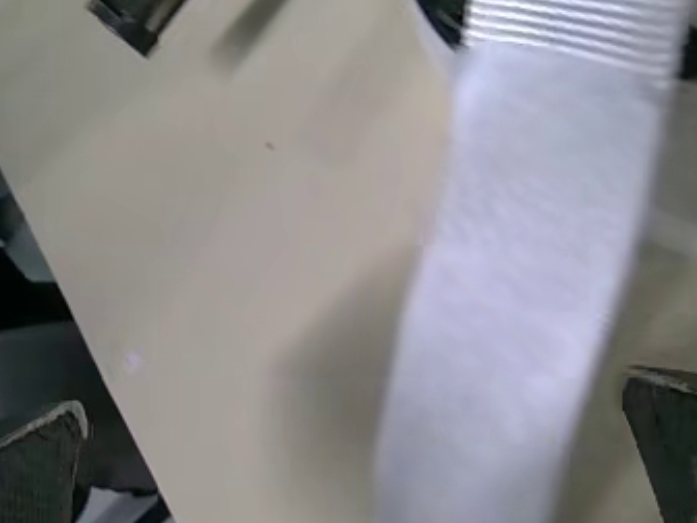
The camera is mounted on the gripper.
**Question:** Find the real distance, not the image one, between pixel (276, 111) and pixel (500, 162). Report lengths in cm. Answer in a sentence.
**Answer:** A straight line from pixel (276, 111) to pixel (500, 162) would be 8.4 cm long.

**Question:** Is pixel (505, 202) nearer to the point the photo was taken from than pixel (270, 179)?
**Answer:** Yes

**Question:** How much distance separates the camera from pixel (115, 293) (cm)? Answer in a sentence.
**Answer:** Seen from the camera, pixel (115, 293) lies at a depth of 18.5 cm.

**Question:** Between pixel (115, 293) and pixel (71, 411), how far is it (cm)? Answer in a sentence.
**Answer:** The distance from pixel (71, 411) to pixel (115, 293) is 8.5 cm.

